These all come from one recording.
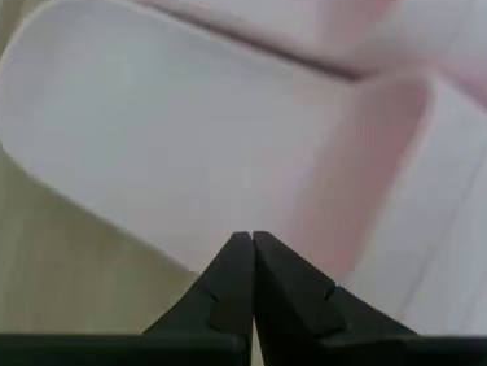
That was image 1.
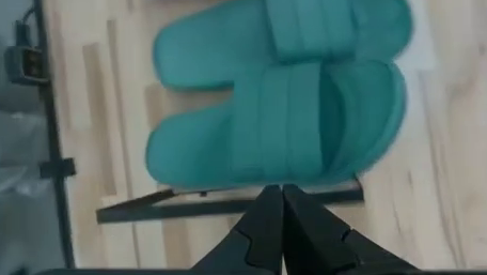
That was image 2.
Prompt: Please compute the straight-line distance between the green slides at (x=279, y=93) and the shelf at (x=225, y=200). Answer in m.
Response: 0.189 m

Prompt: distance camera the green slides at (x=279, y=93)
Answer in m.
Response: 0.278 m

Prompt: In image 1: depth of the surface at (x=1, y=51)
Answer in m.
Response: 0.213 m

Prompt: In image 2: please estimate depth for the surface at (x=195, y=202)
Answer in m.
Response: 0.432 m

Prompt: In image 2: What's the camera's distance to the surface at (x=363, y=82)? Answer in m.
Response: 0.272 m

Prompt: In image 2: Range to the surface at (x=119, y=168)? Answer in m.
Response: 0.470 m

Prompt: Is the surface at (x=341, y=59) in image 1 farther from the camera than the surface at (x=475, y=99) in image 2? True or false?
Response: False

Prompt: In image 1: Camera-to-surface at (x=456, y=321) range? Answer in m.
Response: 0.140 m

